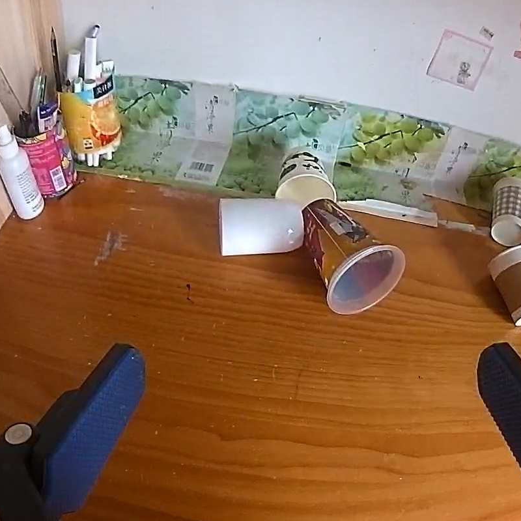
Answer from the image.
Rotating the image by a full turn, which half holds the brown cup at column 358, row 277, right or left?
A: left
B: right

B

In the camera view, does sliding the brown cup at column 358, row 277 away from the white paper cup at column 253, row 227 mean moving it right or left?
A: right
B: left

A

